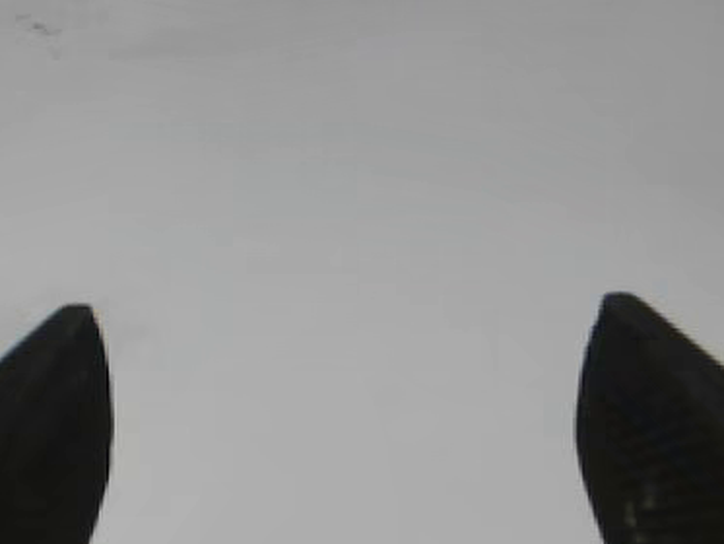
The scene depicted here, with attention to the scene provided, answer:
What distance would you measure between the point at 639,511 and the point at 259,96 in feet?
1.091

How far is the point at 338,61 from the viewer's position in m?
0.427

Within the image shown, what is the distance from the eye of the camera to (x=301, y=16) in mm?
441

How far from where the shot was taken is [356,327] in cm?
35.7

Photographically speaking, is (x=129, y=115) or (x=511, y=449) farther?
(x=129, y=115)

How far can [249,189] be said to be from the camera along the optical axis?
0.387 meters

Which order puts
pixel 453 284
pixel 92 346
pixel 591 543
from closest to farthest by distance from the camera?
pixel 92 346, pixel 591 543, pixel 453 284

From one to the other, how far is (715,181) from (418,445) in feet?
0.575

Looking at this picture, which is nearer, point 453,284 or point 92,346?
point 92,346

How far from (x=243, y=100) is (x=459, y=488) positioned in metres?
0.189

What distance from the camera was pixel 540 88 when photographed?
0.424m

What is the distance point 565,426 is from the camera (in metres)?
0.341

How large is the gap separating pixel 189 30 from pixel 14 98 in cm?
8.3

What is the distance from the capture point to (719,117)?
420 mm

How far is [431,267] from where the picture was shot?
1.221 feet

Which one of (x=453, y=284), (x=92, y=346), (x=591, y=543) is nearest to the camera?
(x=92, y=346)

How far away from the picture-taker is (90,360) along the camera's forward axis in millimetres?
110

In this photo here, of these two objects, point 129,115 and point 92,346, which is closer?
point 92,346

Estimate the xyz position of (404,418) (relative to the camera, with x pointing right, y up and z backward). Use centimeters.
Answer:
(1.5, -5.1, -33.9)

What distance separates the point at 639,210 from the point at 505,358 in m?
0.092

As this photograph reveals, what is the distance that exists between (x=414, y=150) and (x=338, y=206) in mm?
44

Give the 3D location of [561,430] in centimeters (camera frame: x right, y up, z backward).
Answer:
(7.0, -5.5, -34.0)

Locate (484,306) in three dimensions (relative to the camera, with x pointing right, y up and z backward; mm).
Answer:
(46, -13, -365)
